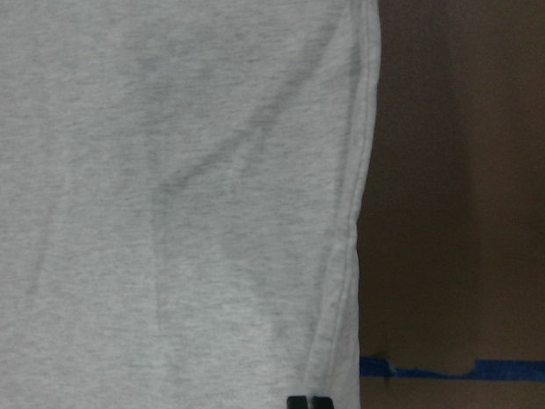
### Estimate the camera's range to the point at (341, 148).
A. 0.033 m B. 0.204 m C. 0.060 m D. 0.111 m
B

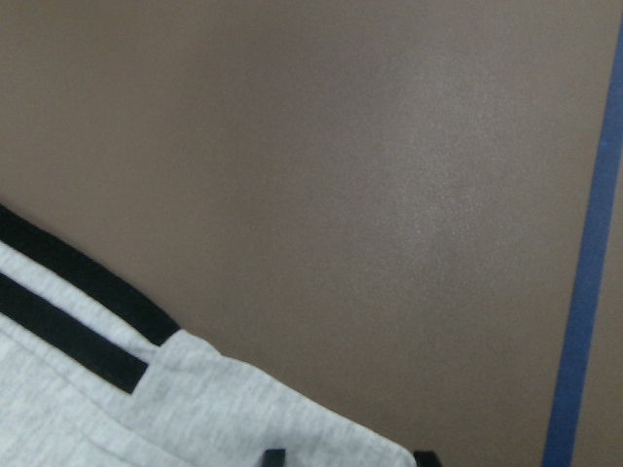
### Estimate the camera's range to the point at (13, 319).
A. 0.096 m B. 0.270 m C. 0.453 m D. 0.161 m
D

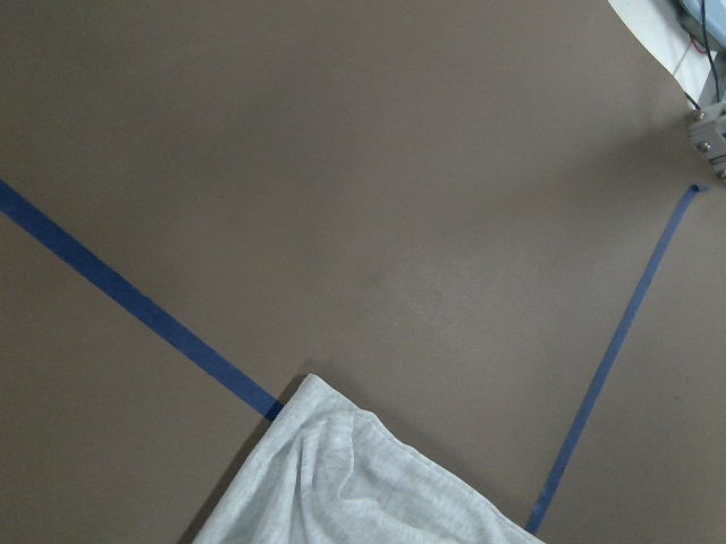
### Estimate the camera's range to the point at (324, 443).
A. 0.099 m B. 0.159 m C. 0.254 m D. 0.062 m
C

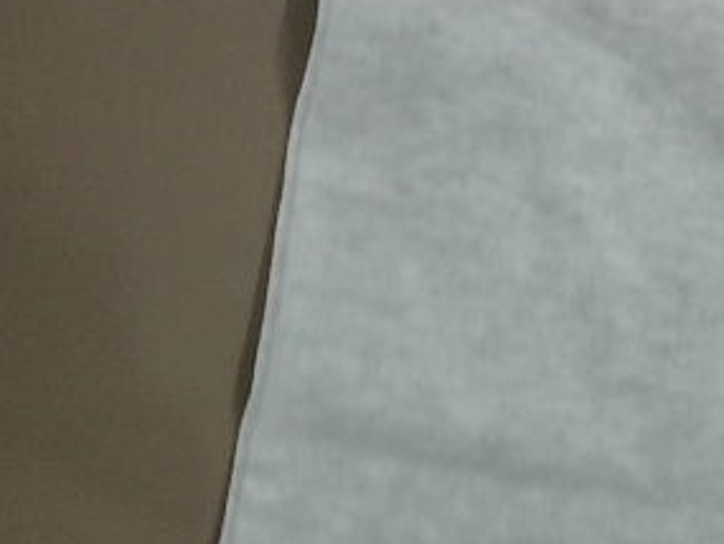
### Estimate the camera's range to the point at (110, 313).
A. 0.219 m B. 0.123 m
A

